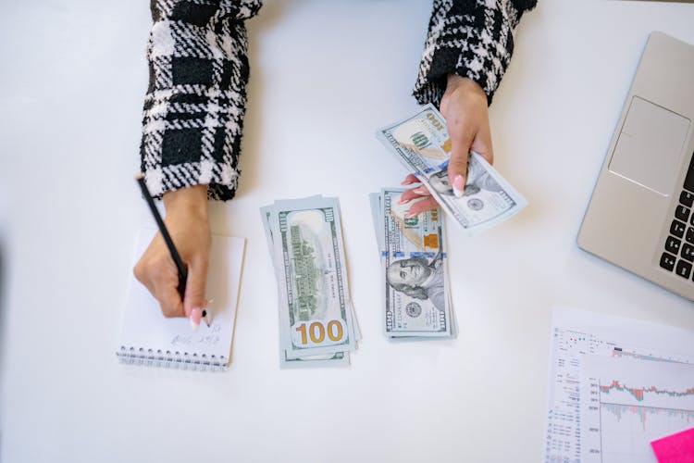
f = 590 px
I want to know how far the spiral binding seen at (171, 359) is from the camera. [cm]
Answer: 53.0
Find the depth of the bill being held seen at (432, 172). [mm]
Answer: 568
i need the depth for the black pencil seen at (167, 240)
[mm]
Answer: 505
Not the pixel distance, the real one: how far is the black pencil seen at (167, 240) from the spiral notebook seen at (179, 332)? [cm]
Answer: 9.1
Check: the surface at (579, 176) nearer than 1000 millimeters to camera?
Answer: yes
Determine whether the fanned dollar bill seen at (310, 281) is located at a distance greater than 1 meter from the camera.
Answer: no
